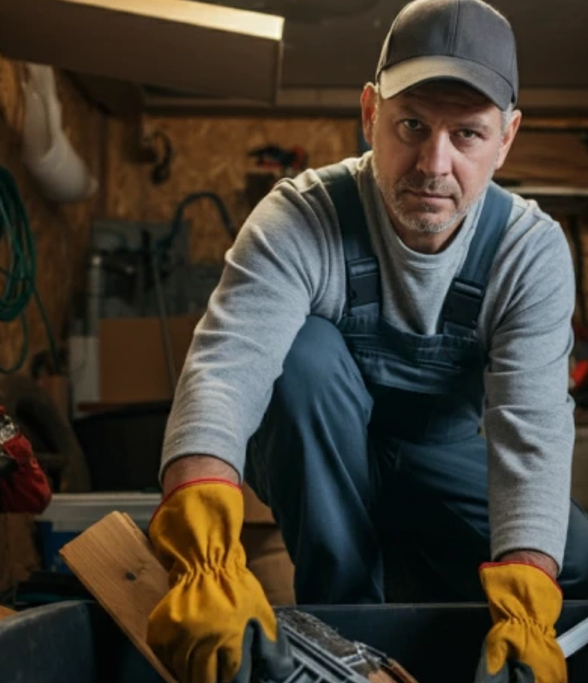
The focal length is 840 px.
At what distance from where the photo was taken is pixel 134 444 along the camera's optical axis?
2.42 meters

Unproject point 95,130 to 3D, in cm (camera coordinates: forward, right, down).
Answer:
(362, -81, -86)

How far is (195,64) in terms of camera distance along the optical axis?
8.41ft

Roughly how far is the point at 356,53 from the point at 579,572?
8.51 ft

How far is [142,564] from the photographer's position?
32.2 inches

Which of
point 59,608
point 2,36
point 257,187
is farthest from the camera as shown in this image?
point 257,187

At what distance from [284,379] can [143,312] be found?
2.30 metres

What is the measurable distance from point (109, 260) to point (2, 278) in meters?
0.72

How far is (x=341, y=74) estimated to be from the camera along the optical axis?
139 inches

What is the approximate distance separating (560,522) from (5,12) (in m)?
2.03

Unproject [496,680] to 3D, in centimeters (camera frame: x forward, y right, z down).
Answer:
(75, 19, 32)

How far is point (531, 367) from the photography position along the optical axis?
105 centimetres

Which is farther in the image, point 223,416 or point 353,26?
point 353,26

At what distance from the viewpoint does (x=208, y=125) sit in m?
3.85

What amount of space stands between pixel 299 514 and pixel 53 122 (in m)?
2.01

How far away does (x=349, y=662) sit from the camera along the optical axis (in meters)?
0.81

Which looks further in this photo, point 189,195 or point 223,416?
point 189,195

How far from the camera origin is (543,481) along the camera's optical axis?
3.11 feet

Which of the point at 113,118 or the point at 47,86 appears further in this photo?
the point at 113,118

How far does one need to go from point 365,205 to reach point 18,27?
1615 millimetres

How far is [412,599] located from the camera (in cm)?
130

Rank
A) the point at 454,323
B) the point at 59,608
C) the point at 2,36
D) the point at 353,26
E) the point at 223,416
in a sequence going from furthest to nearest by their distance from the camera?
1. the point at 353,26
2. the point at 2,36
3. the point at 454,323
4. the point at 223,416
5. the point at 59,608

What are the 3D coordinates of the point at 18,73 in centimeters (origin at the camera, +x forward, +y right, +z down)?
(277, -85, -83)
